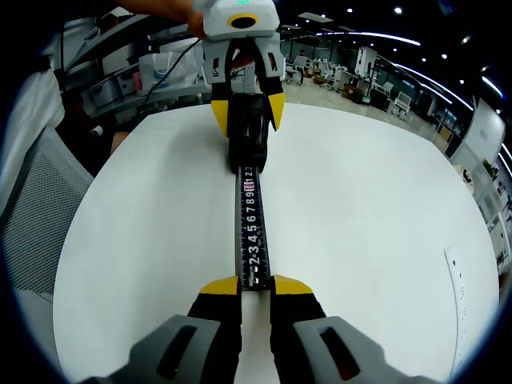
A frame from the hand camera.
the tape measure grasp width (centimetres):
2.4
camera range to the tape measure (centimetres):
12.7
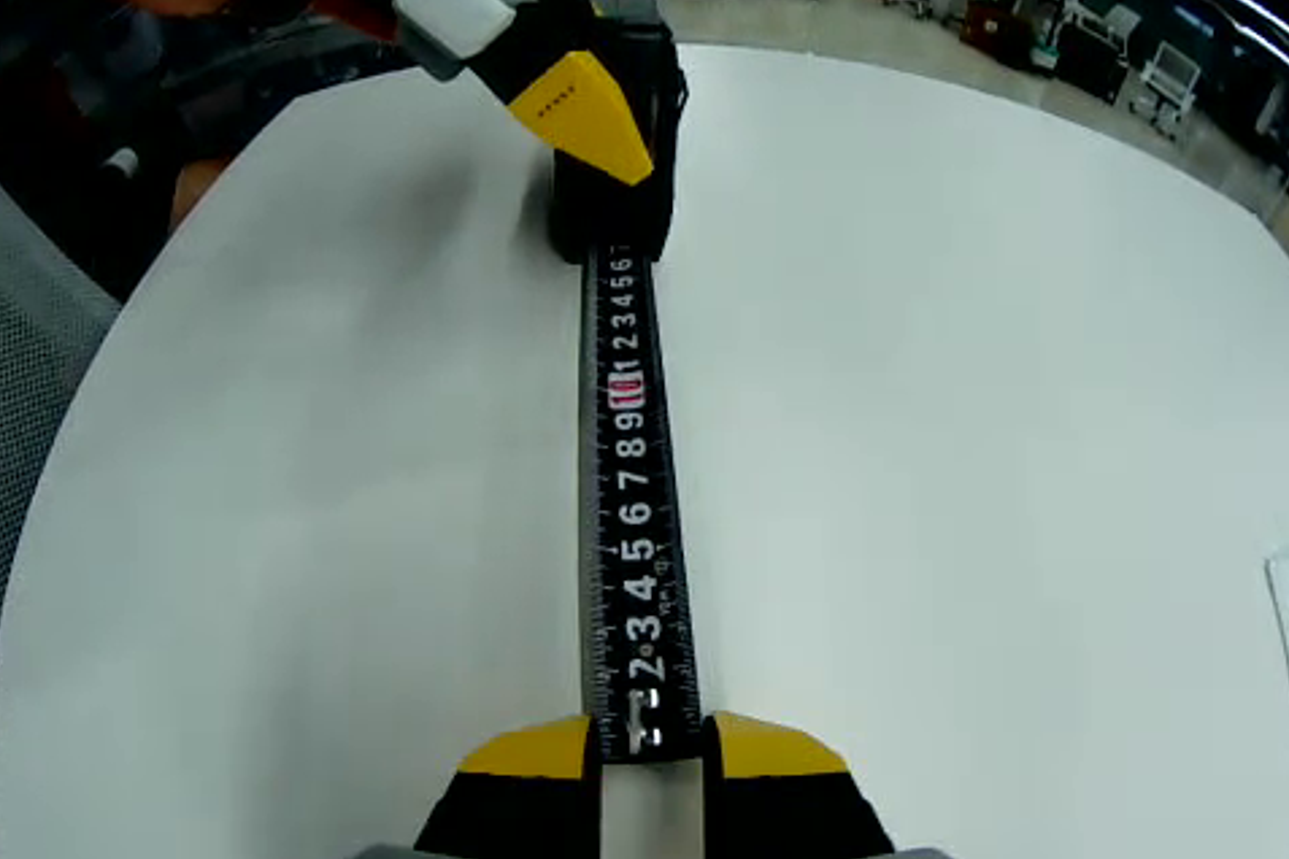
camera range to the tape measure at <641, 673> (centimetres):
11.5
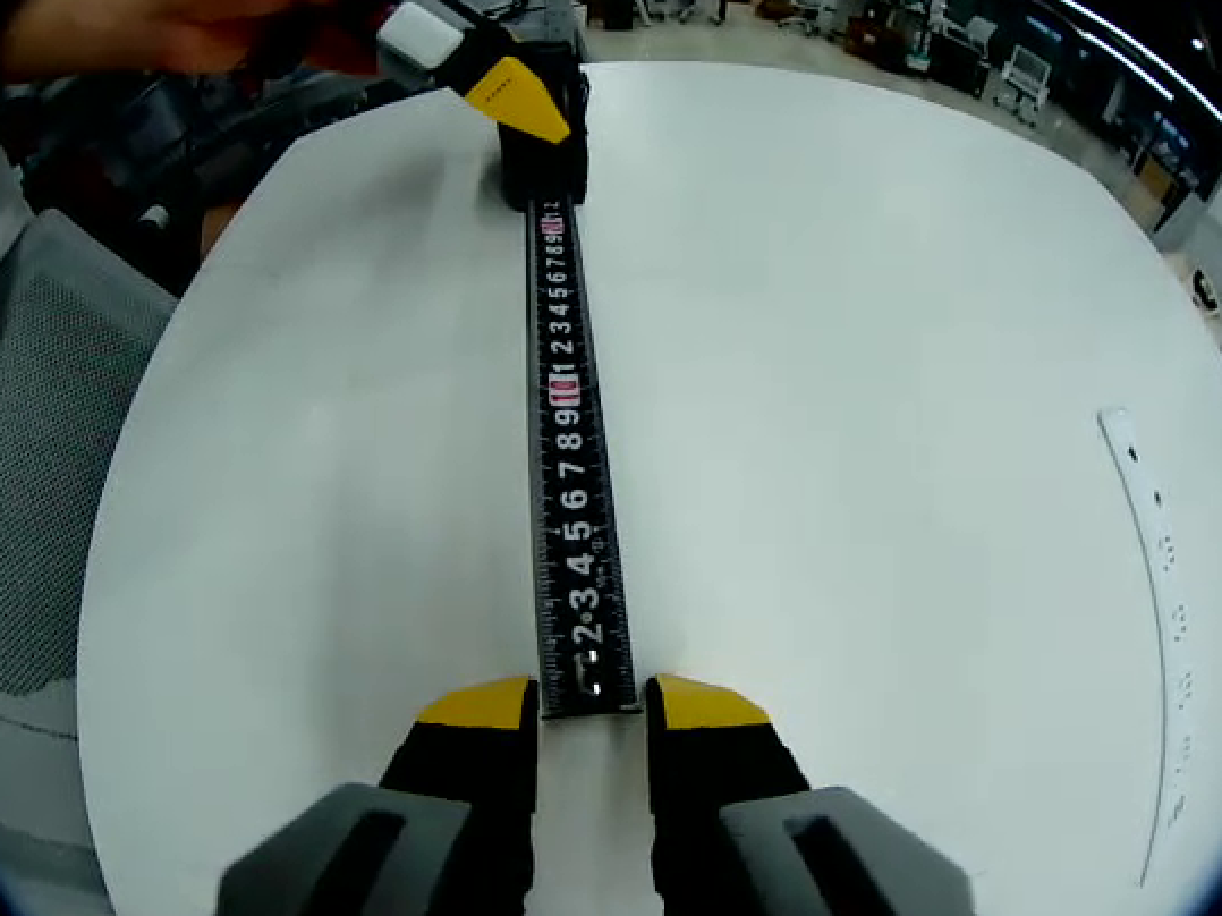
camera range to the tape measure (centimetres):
12.0
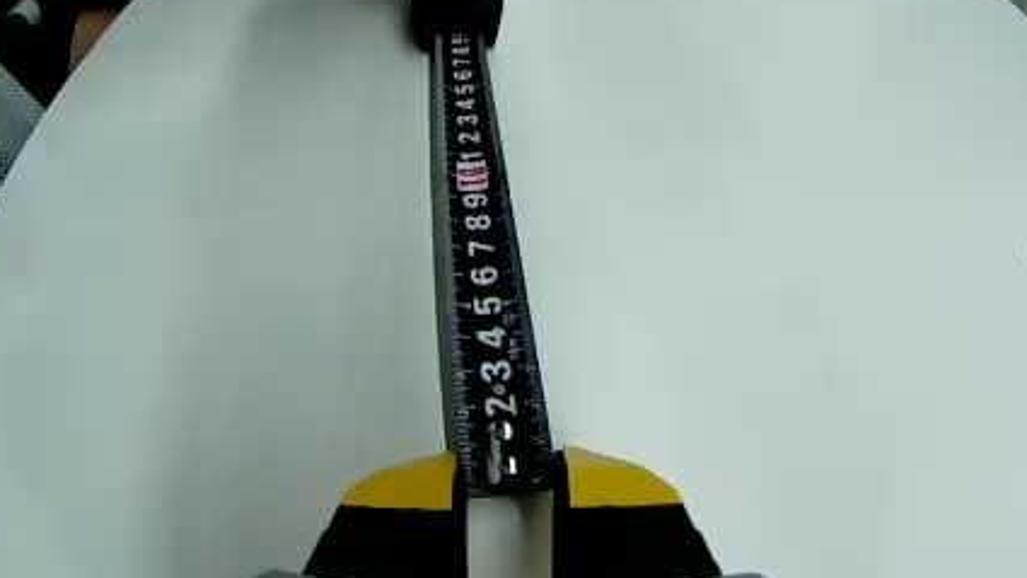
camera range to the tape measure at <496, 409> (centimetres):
12.7
